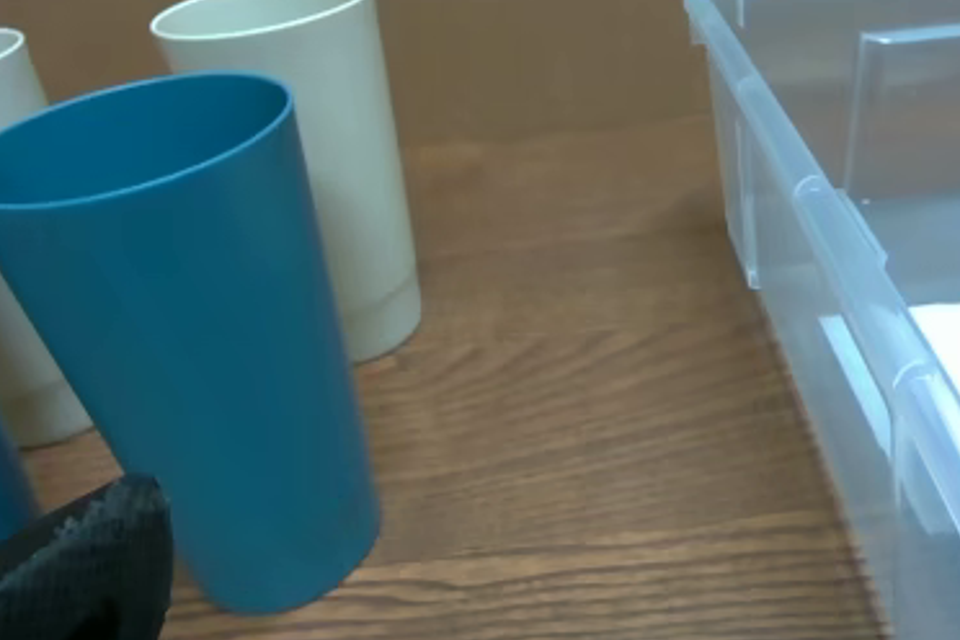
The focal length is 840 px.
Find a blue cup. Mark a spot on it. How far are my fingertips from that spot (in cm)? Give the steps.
Where the fingertips would meet: at (581, 518), depth ~ 9.5 cm
Blue cup: at (135, 194), depth ~ 20.0 cm
Forward = object depth - fingertip depth = 20.0 - 9.5 = 10.5 cm
Right of the fingertips ~ -10.8 cm
Down from the fingertips ~ -4.0 cm
Straight-line distance = sqrt(forward**2 + right**2 + down**2) = sqrt(10.5**2 + (-10.8)**2 + (-4.0)**2) = 15.6 cm
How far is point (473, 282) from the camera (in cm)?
45.0
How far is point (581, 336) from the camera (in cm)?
40.0
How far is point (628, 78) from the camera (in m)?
0.61
